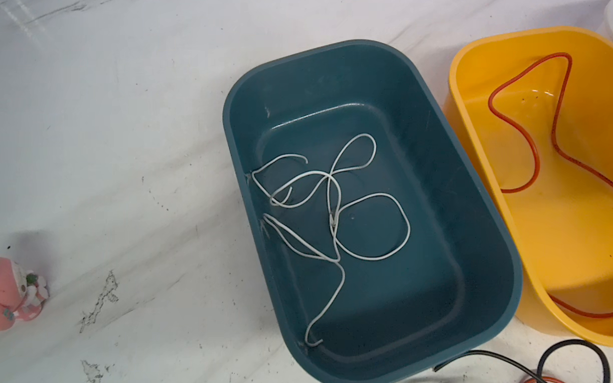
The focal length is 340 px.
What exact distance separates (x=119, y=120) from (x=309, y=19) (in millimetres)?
228

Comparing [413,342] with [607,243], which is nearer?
[413,342]

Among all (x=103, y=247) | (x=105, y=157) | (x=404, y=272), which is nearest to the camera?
(x=404, y=272)

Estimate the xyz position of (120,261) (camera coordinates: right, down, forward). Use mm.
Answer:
(-157, 57, 294)

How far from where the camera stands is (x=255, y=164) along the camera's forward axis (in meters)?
0.312

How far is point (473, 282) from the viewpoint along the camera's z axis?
255 mm

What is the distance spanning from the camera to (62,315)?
0.278 m

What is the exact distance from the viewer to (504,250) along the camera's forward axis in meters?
0.220

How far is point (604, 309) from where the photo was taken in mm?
255

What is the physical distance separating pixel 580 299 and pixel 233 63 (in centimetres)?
38.8

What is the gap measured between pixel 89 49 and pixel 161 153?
0.518 feet

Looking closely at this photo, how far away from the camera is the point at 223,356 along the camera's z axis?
0.258 meters

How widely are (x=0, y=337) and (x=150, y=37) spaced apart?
301 millimetres

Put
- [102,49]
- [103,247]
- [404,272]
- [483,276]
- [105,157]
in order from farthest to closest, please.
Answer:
[102,49] → [105,157] → [103,247] → [404,272] → [483,276]

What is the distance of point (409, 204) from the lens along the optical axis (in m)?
0.299

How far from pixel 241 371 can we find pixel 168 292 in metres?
0.086

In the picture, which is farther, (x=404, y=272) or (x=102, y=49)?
(x=102, y=49)

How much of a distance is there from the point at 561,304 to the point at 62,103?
1.623 ft

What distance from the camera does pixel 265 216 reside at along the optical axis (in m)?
0.279

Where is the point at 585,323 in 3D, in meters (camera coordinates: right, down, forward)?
(0.219, 0.097, 0.244)

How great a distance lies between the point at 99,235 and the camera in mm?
304

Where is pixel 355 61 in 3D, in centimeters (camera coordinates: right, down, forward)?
(4.5, -10.7, 30.8)

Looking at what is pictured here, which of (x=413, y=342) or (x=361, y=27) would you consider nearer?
(x=413, y=342)
